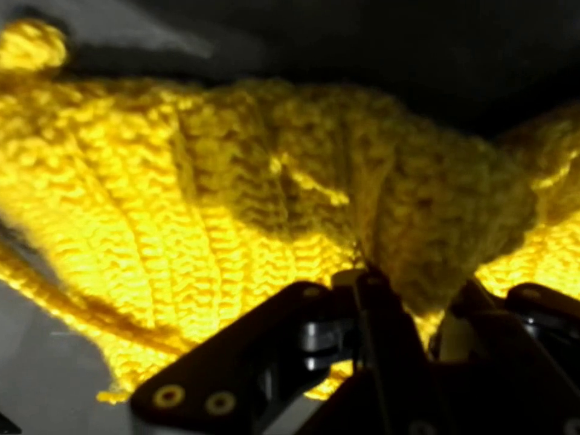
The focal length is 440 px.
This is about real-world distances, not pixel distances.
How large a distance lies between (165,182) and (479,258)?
0.302ft

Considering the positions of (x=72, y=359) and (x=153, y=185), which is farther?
(x=72, y=359)

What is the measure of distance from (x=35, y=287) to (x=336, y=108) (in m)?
0.128

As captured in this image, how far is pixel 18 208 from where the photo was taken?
0.138 meters

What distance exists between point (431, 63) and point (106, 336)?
14.8 centimetres

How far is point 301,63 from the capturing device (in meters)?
0.125

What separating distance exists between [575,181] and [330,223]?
73 millimetres

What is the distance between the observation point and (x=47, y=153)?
4.92 inches

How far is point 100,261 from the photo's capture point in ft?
0.498

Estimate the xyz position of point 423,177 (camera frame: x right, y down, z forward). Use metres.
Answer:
(0.036, -0.011, 0.119)

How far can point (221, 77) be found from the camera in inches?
5.09

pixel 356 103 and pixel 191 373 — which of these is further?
pixel 356 103

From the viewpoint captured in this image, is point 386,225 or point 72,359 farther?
point 72,359

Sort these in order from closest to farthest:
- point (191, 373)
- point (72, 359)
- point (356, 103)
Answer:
point (191, 373) → point (356, 103) → point (72, 359)

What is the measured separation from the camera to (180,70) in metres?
0.129

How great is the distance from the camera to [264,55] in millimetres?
124

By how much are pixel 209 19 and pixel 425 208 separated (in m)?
0.076

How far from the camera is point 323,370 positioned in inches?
4.83

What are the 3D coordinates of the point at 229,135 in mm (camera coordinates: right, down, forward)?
(-17, -23, 124)

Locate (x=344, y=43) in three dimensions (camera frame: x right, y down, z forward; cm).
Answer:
(1.5, -4.8, 12.1)

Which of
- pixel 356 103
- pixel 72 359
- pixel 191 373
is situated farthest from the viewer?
pixel 72 359

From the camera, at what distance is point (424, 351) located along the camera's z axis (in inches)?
3.53
